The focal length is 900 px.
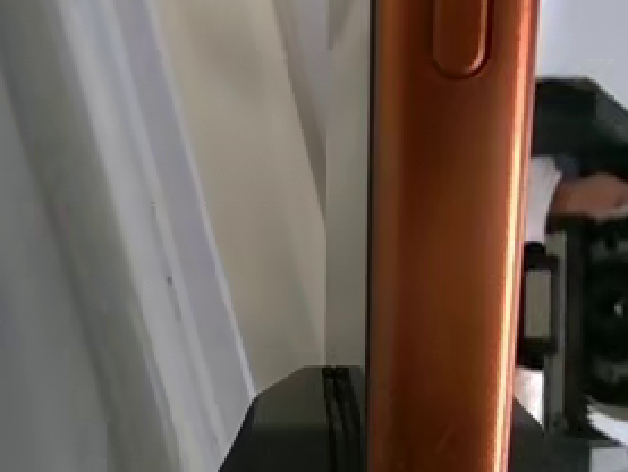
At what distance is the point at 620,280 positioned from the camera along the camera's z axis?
0.804ft

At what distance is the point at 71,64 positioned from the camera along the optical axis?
176mm

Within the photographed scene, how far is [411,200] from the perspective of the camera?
0.059 metres

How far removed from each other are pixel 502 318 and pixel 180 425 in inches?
5.52

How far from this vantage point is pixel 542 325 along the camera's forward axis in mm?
251

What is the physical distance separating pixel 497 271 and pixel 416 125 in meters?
0.011

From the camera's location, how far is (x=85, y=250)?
0.167 metres

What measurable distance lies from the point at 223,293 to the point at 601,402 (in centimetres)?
11.0

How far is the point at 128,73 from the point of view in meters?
0.199

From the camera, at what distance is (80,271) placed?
16.5 centimetres

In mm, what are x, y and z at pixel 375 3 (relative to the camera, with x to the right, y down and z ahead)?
(4, -15, 61)

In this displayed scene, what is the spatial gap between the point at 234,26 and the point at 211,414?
0.133m

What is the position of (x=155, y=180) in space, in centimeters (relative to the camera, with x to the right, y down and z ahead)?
(-3.5, -1.2, 20.1)

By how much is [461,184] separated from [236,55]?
9.06 inches

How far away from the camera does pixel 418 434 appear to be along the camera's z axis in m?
0.058

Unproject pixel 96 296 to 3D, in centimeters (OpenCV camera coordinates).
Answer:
(-4.1, 1.2, 16.8)

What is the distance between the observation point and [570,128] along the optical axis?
0.742ft
